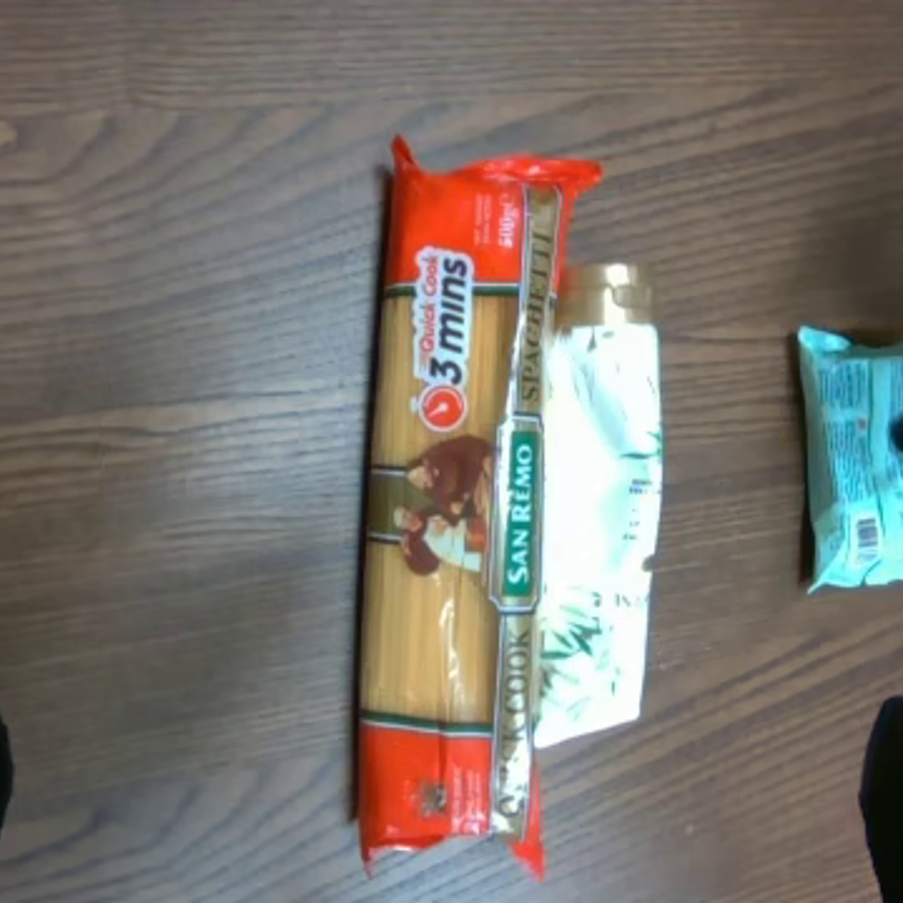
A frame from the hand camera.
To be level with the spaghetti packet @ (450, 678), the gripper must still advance 19.0 centimeters.
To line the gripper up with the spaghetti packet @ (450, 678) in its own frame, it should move 1.2 centimeters to the right and 15.9 centimeters down.
